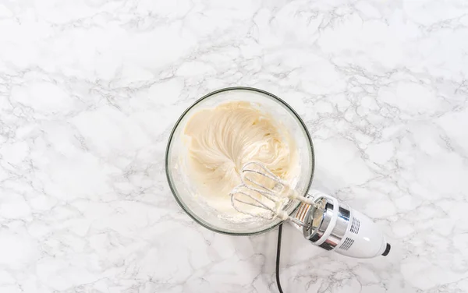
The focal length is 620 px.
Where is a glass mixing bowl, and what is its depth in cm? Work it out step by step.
Location: (190, 188)
Endpoints: (181, 206), (293, 111)
Apparent span = √((293 − 181)² + (206 − 111)²) = 147 px
Physical span ≈ 25.8 cm
Depth = focal length × physical span ÷ apparent span = 620 × 25.8 ÷ 147 = 108.8 cm
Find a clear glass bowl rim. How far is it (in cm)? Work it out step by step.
Location: (177, 125)
Endpoints: (179, 203), (291, 107)
Apparent span = √((291 − 179)² + (203 − 107)²) = 148 px
Physical span ≈ 25.6 cm
Depth = focal length × physical span ÷ apparent span = 620 × 25.6 ÷ 148 = 107.2 cm
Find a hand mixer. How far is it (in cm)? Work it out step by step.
Location: (309, 215)
Endpoints: (242, 184), (388, 251)
Apparent span = √((388 − 242)² + (251 − 184)²) = 161 px
Physical span ≈ 27.8 cm
Depth = focal length × physical span ÷ apparent span = 620 × 27.8 ÷ 161 = 107.1 cm
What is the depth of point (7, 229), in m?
1.203
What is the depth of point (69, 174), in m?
1.197
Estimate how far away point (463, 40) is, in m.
1.191
